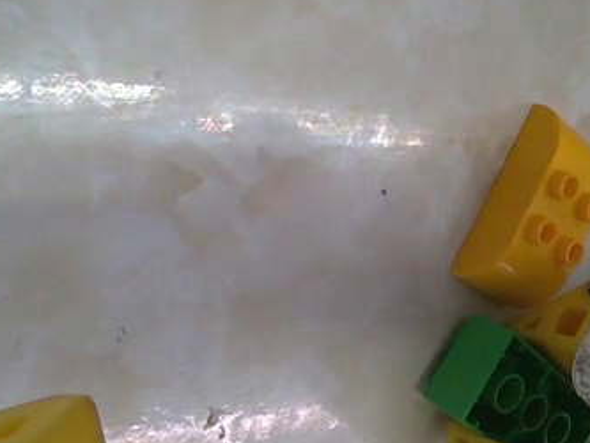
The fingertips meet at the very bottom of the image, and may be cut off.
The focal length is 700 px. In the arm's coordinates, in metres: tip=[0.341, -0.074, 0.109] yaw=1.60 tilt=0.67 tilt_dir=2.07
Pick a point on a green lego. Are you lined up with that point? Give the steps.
Green lego: pixel (493, 380)
Spot straight below the gripper: (148, 265)
Gap right in the image ≈ 0.098 m
Gap up in the image ≈ -0.048 m
Image right, in the arm's axes = (cos(yaw), sin(yaw)) = (cos(1.60), sin(1.60)) = (-0.029, 1.000)
Image up, in the arm's axes = (-sin(yaw), cos(yaw)) = (-1.000, -0.029)
Move = gap right × image right + gap up × image up = 0.098 × (-0.029, 1.000) + (-0.048) × (-1.000, -0.029) = (0.045, 0.099) m
Goal = tip + move = (0.341, -0.074) + (0.045, 0.099) = (0.386, 0.025) m
Length of the move = √(0.045² + 0.099²) = 0.109 m
Lined up (within 0.02 m)? 0.109 ≥ 0.02, so no
